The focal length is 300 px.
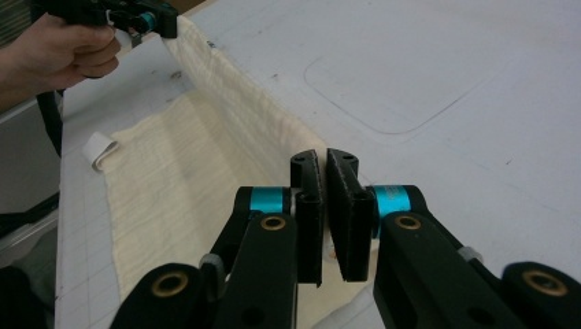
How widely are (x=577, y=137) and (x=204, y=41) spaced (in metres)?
0.280

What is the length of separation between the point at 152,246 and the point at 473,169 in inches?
9.23

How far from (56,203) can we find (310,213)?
5.291 feet

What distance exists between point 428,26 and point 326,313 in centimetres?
28.2

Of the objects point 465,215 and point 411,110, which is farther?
point 411,110

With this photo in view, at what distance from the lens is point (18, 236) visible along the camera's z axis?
1.254 meters

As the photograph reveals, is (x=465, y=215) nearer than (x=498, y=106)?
Yes

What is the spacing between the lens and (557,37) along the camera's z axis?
235mm

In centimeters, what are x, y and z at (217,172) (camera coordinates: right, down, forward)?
(-6.3, 0.7, 25.8)

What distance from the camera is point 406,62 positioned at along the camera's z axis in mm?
272

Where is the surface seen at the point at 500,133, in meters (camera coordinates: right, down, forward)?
(0.141, -0.020, 0.199)

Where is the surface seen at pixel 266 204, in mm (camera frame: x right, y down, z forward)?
(-7, 12, 84)

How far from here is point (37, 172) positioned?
152.1cm

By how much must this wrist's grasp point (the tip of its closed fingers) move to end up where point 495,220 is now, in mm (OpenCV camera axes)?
(107, 25, 54)

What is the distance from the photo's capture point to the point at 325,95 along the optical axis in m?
0.277

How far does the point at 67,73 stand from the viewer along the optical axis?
0.337m

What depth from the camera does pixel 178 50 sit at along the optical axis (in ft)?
0.976

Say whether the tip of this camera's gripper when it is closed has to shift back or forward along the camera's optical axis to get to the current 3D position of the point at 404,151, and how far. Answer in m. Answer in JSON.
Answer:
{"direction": "forward", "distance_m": 0.101}

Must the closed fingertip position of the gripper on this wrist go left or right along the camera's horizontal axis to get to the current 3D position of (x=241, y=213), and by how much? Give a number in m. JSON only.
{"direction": "left", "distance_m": 0.022}

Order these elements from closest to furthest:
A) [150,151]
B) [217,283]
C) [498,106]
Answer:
[217,283] → [498,106] → [150,151]

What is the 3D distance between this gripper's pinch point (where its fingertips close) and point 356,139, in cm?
13.1

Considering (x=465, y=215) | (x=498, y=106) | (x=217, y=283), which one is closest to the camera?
(x=217, y=283)

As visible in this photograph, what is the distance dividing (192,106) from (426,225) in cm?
31.4

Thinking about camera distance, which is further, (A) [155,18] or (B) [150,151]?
(B) [150,151]

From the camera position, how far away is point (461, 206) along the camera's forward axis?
0.177m

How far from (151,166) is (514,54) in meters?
0.334

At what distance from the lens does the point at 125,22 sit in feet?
0.917
